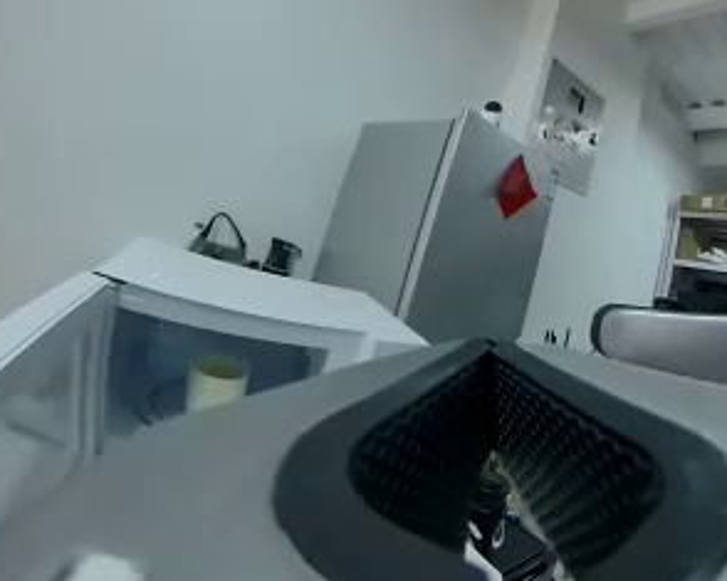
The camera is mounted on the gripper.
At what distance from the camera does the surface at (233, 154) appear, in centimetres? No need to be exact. Approximately 126 centimetres
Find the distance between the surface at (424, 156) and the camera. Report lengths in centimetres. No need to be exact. Approximately 97 centimetres
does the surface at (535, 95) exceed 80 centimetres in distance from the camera Yes
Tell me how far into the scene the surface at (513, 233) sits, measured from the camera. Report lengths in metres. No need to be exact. Approximately 1.07 metres
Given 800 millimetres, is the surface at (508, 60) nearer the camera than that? No
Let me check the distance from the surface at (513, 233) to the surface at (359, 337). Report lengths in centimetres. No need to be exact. Approximately 71 centimetres
